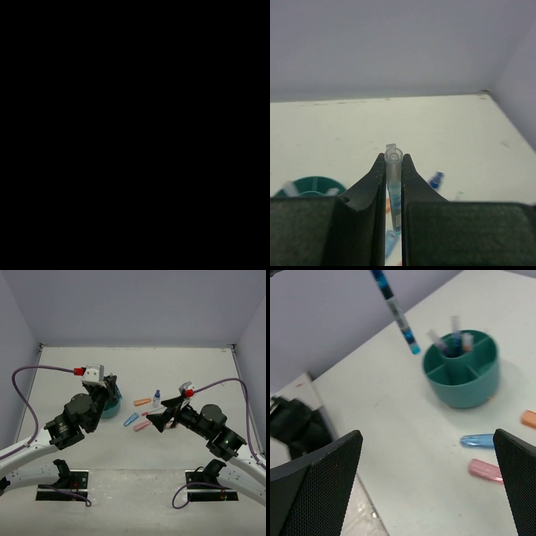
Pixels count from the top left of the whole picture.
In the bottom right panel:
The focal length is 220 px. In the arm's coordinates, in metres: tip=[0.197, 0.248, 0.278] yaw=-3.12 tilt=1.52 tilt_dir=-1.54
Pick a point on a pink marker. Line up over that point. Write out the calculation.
Pink marker: pixel (486, 469)
Where the gripper would land: (480, 508)
Error right in the picture ~ 0.018 m
Error up in the picture ~ 0.058 m
Picture right, in the arm's axes = (cos(yaw), sin(yaw)) = (cos(-3.12), sin(-3.12)) = (-1.000, -0.022)
Picture up, in the arm's axes = (-sin(yaw), cos(yaw)) = (0.022, -1.000)
Move = error right * picture right + error up * picture up = 0.018 * (-1.000, -0.022) + 0.058 * (0.022, -1.000) = (-0.017, -0.058) m
Goal = tip + move = (0.197, 0.248) + (-0.017, -0.058) = (0.180, 0.190) m
Length of the move = sqrt((-0.017)**2 + (-0.058)**2) = 0.060 m
Lined up before the move (within 0.02 m)? 0.060 >= 0.02, so no
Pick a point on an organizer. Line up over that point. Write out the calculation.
Organizer: pixel (465, 391)
Where the gripper would land: (480, 508)
Error right in the picture ~ 0.007 m (measured parallel to the ground, though from here the point appears left of the landing spot)
Error up in the picture ~ 0.179 m
Picture right, in the arm's axes = (cos(yaw), sin(yaw)) = (cos(-3.12), sin(-3.12)) = (-1.000, -0.022)
Picture up, in the arm's axes = (-sin(yaw), cos(yaw)) = (0.022, -1.000)
Move = error right * picture right + error up * picture up = 0.007 * (-1.000, -0.022) + 0.179 * (0.022, -1.000) = (-0.003, -0.179) m
Goal = tip + move = (0.197, 0.248) + (-0.003, -0.179) = (0.194, 0.069) m
Length of the move = sqrt((-0.003)**2 + (-0.179)**2) = 0.179 m
Lined up before the move (within 0.02 m)? 0.179 >= 0.02, so no
